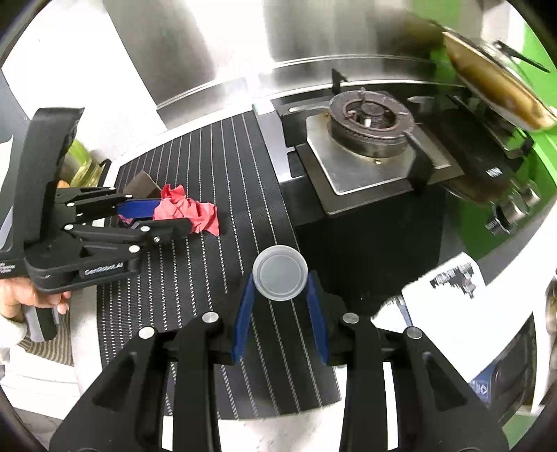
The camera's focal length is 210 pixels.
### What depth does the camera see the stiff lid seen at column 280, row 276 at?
The depth is 0.122 metres.

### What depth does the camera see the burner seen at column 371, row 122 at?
The depth is 0.232 metres.

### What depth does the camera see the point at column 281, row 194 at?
The depth is 0.248 metres.

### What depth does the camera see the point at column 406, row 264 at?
The depth is 0.181 metres.

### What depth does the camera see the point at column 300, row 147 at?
The depth is 0.266 metres.

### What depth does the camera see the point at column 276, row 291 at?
The depth is 0.121 metres.

